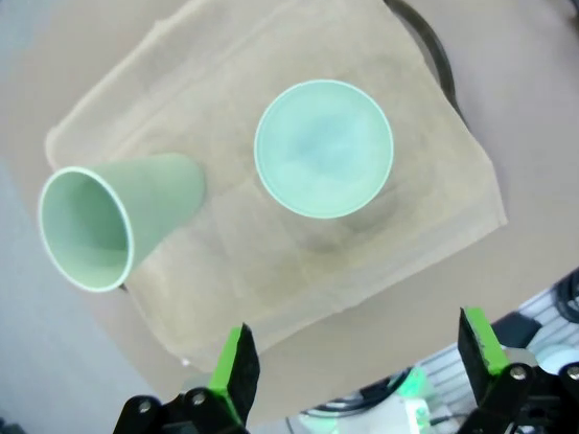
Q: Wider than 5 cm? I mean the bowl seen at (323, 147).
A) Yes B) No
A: A
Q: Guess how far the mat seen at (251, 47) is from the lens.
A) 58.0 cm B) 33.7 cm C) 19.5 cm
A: B
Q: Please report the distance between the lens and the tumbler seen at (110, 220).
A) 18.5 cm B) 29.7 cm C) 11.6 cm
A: B
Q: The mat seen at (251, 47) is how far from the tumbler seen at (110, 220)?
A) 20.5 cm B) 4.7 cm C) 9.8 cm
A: A
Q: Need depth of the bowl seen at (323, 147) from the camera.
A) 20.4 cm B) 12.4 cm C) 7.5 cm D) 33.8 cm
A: D
